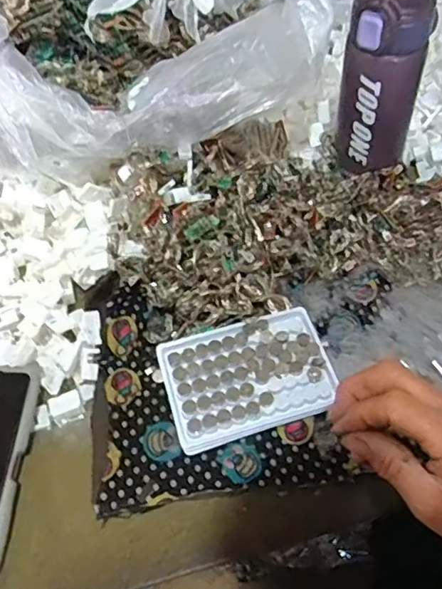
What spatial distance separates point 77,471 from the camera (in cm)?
41.1

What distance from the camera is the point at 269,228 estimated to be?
489mm

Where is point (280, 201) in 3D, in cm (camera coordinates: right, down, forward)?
(5.6, -8.6, 51.1)

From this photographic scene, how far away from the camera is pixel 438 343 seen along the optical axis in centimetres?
45.2

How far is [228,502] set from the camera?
0.390 meters

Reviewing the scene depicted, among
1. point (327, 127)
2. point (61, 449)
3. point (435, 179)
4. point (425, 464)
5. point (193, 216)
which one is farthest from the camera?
point (327, 127)

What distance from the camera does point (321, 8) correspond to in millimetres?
488

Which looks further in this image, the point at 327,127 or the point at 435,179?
the point at 327,127

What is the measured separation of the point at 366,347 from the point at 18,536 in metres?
0.302

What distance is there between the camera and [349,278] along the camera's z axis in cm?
50.4

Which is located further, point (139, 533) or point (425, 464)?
point (139, 533)

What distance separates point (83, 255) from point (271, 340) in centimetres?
18.3

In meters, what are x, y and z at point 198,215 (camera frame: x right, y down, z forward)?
(-0.018, -0.067, 0.474)

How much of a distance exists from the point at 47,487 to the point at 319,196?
13.58 inches

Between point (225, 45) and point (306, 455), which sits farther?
point (225, 45)

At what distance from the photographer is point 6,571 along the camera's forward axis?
0.378 meters

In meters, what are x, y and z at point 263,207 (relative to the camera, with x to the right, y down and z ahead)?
(0.040, -0.081, 0.517)

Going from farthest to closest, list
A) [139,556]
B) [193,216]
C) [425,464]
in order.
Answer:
[193,216]
[139,556]
[425,464]

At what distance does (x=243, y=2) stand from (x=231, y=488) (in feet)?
1.558

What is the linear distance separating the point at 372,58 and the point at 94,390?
0.362 m

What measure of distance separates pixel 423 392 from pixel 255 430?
0.148 m

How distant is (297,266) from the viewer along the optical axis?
1.658 feet

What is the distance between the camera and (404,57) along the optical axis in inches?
19.11
